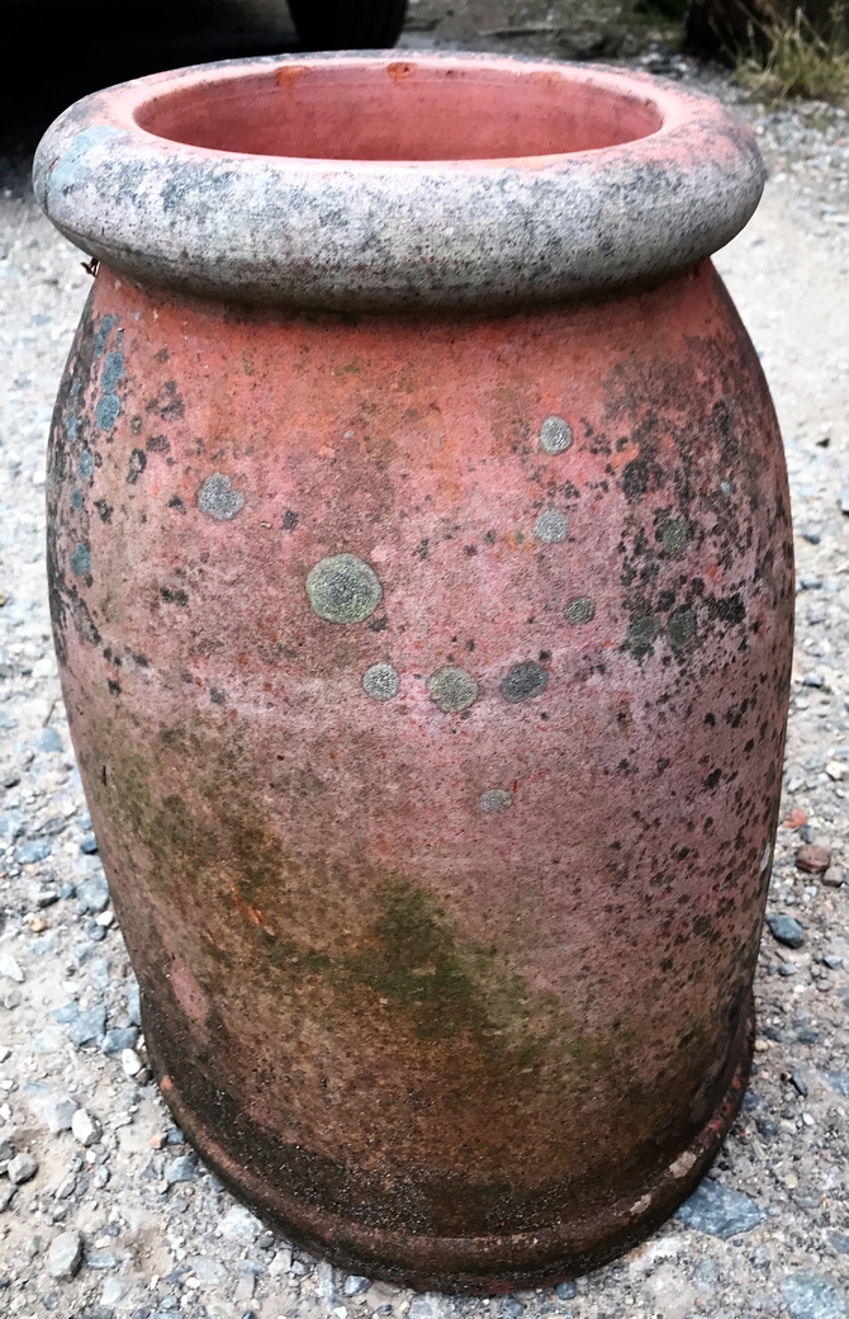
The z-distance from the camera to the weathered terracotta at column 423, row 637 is 0.737 metres.
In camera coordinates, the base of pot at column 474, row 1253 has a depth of 0.875 metres.
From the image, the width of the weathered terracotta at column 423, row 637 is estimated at 0.304 metres.
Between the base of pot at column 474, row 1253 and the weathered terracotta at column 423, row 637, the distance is 0.325 metres.
